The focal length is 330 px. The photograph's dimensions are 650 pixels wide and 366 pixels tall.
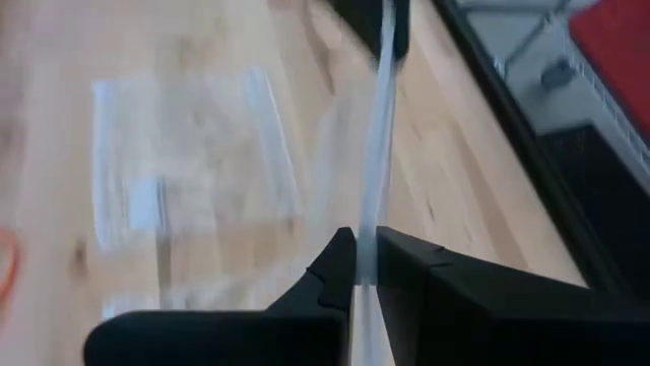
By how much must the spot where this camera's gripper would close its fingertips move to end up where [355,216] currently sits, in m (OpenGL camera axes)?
(0.014, -0.008, -0.175)

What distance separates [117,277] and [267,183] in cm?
12.8

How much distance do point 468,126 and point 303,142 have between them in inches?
7.25

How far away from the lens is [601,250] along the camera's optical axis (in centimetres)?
29.9

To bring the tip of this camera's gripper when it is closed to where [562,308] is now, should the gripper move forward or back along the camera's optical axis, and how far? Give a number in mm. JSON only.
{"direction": "back", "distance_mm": 63}

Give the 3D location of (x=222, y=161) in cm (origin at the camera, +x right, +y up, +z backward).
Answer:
(-8.9, 2.1, -28.2)

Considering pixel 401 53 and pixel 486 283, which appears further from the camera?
pixel 401 53

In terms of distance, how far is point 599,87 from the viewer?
1.006m

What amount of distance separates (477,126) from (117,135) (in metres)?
0.351

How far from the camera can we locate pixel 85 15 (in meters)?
0.323

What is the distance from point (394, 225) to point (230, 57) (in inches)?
9.17

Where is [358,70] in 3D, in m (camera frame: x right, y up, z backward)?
(0.034, 0.126, -0.361)

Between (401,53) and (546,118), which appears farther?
(546,118)

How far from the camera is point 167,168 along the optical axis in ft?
0.885

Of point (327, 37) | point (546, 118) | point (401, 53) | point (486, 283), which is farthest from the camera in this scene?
point (546, 118)

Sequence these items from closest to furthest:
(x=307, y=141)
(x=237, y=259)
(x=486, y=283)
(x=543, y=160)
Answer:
(x=486, y=283) → (x=237, y=259) → (x=307, y=141) → (x=543, y=160)

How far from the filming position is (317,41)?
369 mm

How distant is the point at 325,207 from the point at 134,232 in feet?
0.484

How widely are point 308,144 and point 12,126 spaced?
0.780ft

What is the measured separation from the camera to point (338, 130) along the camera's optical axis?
32.0 centimetres

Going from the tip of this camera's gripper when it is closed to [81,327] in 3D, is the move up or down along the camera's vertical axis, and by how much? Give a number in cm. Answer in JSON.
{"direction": "down", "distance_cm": 7.4}

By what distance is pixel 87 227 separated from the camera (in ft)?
0.783

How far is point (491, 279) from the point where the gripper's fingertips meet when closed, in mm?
55

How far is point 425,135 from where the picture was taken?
0.338 meters

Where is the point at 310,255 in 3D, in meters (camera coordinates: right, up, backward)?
(-0.013, -0.055, -0.261)

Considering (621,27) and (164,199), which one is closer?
(164,199)

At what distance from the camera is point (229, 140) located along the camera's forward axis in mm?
292
